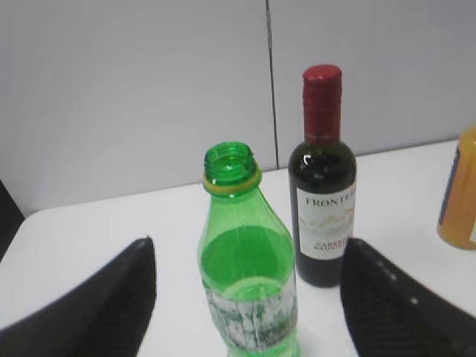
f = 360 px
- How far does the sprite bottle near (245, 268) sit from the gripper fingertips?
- I'd put it at 9.9 centimeters.
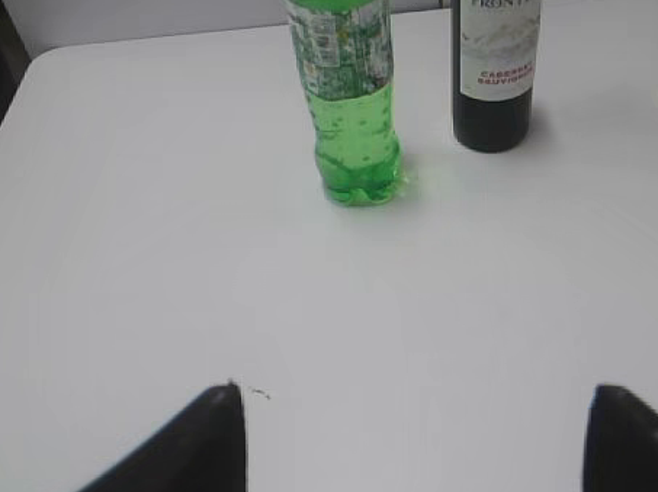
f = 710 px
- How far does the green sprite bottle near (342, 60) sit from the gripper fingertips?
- I'd put it at 33.3 centimeters.
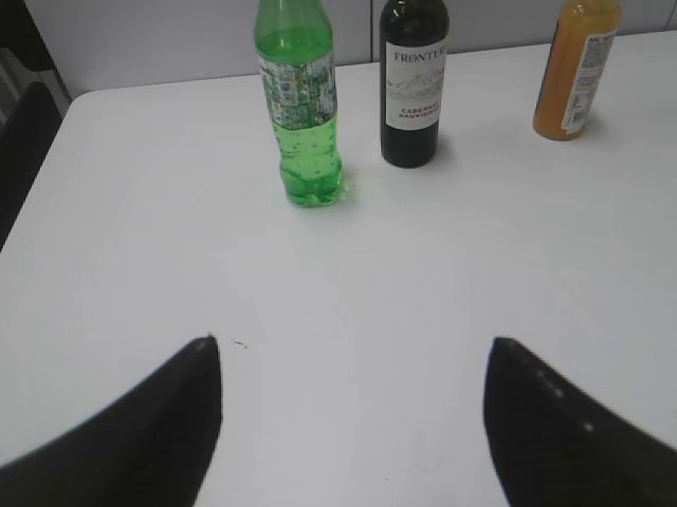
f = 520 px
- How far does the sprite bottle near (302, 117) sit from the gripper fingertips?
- I'd put it at 33.9 centimeters.
